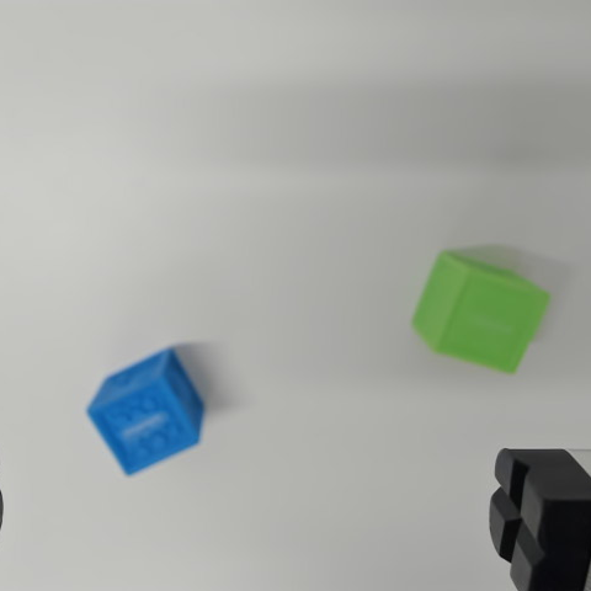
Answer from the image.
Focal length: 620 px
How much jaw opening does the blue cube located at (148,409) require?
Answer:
~0.072m.
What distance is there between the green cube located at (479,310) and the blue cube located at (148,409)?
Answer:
~0.212m.
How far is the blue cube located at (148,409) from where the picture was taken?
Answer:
~0.393m.
